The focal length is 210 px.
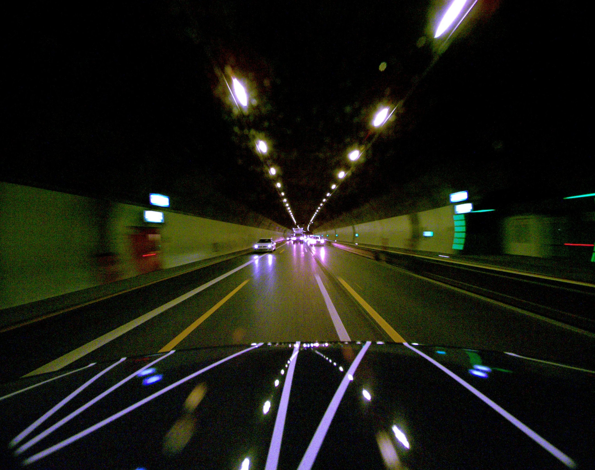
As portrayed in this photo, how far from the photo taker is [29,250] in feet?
18.2

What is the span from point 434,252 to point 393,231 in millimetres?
7216

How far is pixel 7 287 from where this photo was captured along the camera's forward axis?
5011 millimetres

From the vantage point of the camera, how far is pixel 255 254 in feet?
65.4

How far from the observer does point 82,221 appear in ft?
22.3

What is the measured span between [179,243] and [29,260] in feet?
22.2

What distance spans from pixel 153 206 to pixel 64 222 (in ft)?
10.5

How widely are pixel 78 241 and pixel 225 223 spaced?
12.8 m

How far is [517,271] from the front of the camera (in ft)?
26.2

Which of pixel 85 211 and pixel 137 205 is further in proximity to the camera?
pixel 137 205

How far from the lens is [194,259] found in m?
13.7

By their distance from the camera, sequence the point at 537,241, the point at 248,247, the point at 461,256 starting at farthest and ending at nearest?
the point at 248,247 > the point at 461,256 > the point at 537,241

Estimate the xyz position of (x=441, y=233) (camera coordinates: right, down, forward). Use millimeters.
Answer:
(9784, -240, 14282)

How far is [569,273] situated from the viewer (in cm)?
717

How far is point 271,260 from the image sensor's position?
1480 cm

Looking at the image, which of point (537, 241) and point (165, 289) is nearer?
point (165, 289)

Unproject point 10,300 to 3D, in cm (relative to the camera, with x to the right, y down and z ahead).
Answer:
(-691, 151, 502)

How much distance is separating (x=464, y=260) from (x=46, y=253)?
54.9 ft

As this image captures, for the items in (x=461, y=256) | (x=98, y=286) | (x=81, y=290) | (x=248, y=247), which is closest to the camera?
(x=81, y=290)

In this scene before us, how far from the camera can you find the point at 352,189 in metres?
23.8

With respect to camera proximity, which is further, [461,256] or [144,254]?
[461,256]

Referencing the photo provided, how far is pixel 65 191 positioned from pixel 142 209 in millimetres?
3089

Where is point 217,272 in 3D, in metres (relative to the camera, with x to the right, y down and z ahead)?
(-3.97, 1.72, 10.21)
